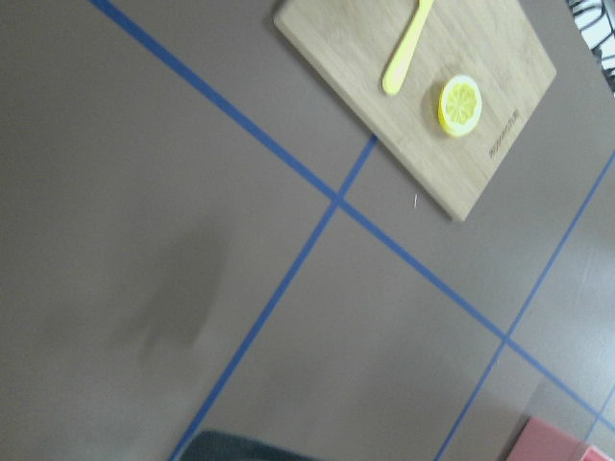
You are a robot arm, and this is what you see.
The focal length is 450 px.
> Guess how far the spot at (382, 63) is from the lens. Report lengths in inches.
18.2 inches
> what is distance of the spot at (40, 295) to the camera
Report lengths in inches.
14.8 inches
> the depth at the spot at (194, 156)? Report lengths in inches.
16.1 inches
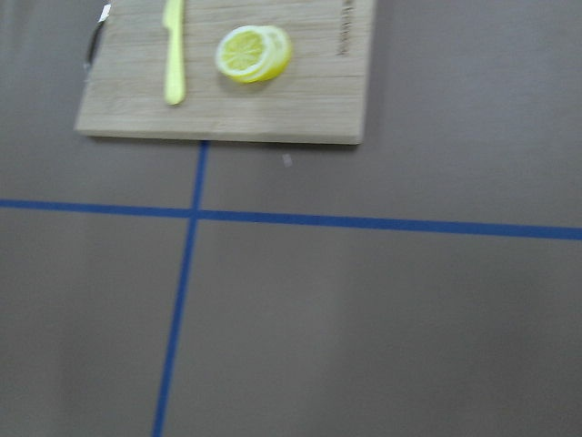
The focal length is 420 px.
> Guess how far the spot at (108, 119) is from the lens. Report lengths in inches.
18.7 inches
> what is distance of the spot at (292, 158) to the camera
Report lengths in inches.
16.4 inches
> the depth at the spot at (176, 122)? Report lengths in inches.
17.7 inches
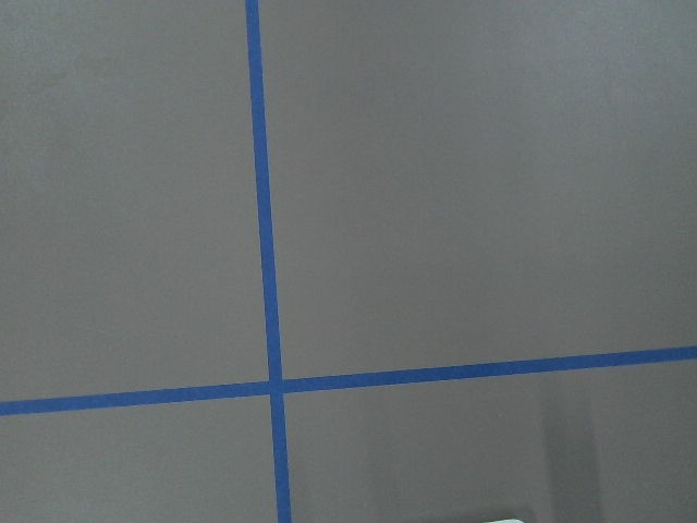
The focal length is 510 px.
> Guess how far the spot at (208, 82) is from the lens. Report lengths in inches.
15.4 inches
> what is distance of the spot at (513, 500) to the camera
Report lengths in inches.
15.0 inches
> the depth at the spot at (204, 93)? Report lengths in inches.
15.4 inches
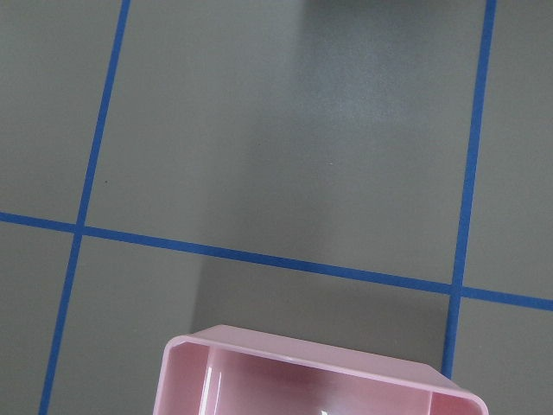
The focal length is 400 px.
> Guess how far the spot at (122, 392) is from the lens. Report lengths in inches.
16.8 inches
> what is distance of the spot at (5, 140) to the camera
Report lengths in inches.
18.6 inches
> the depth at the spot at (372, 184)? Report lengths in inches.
16.3 inches
